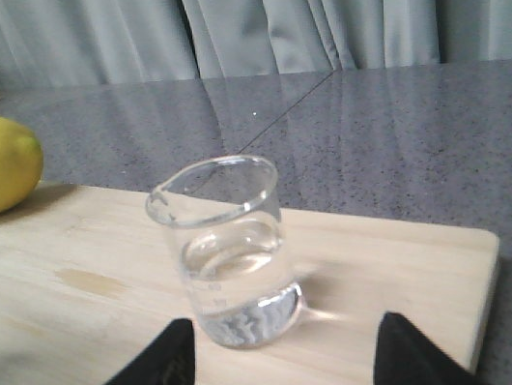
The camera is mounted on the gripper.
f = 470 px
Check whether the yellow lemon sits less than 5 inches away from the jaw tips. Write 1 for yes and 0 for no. 0
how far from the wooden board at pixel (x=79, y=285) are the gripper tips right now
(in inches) 6.5 inches.
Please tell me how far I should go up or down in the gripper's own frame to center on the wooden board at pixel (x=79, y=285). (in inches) 1.8 inches down.
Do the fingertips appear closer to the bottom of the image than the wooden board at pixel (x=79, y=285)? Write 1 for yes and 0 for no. 1.
